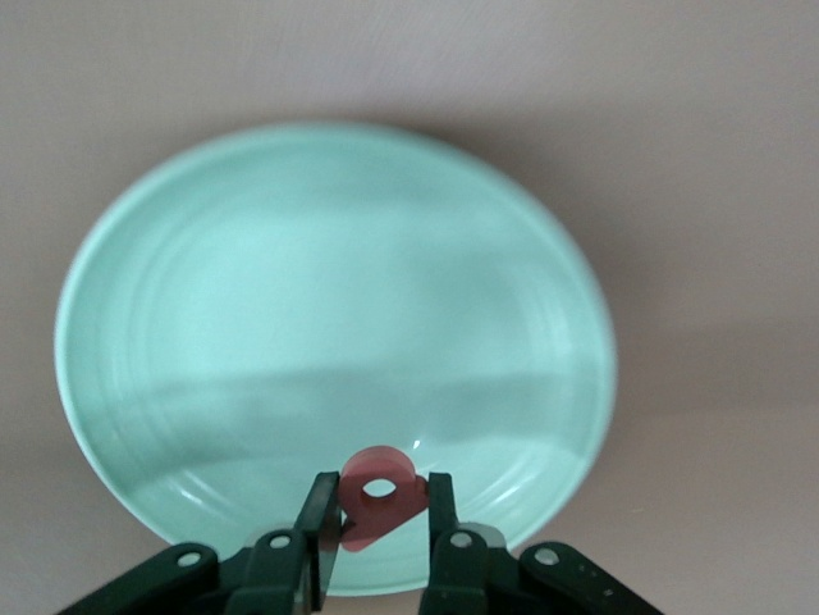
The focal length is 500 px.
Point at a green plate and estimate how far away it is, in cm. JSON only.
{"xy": [192, 256], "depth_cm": 17.6}
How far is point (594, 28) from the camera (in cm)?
15.5
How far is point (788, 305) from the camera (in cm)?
19.6
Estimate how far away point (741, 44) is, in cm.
15.7
